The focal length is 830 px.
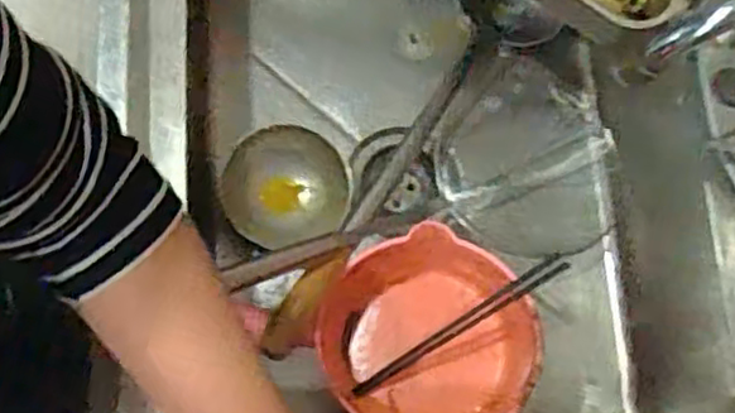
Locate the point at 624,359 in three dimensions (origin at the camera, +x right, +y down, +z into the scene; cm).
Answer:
(23.4, 14.0, 79.2)

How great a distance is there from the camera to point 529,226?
2.607 feet

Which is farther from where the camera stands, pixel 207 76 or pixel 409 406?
pixel 207 76

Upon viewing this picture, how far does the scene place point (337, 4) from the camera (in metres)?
0.855

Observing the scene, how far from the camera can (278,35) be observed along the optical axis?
0.854m

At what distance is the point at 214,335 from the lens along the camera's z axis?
419 millimetres

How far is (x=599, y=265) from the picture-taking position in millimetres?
814

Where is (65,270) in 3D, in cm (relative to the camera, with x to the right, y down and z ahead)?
(-14.9, 3.2, 39.4)

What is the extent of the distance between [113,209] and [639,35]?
0.477 m

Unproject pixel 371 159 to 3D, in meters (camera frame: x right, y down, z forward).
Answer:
(0.003, -0.047, 0.835)

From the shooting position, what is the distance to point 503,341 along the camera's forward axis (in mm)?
768

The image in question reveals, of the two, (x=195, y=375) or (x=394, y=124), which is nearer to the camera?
(x=195, y=375)

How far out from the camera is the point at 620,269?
81.9 centimetres

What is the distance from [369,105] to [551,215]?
8.20 inches

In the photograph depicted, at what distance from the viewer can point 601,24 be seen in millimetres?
711

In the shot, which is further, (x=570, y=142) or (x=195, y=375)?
(x=570, y=142)

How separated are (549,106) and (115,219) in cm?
54.4

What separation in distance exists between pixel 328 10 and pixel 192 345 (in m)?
0.520

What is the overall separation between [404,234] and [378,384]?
0.156 metres

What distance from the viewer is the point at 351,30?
85.4 centimetres

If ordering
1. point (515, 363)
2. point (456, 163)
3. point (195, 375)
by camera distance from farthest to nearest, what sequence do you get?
point (456, 163) > point (515, 363) > point (195, 375)

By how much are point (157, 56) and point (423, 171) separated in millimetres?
316

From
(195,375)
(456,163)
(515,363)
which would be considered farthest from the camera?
(456,163)
